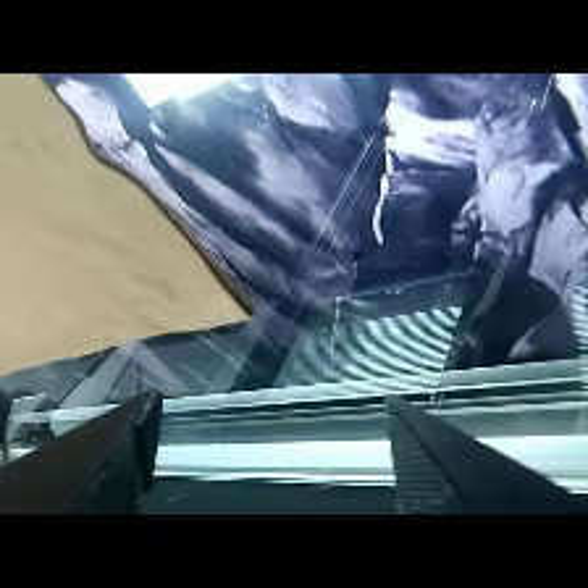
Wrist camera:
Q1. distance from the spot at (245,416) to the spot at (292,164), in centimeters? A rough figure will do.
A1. That's roughly 19 cm.

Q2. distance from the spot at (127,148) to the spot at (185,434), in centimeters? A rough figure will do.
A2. That's roughly 23 cm.

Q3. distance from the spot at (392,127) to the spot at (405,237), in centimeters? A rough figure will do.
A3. That's roughly 5 cm.

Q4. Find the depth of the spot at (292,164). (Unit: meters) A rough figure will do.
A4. Looks like 0.23 m.

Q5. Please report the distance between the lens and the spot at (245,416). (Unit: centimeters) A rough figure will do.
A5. The spot at (245,416) sits about 38 cm away.

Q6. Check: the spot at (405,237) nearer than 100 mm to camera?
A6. no

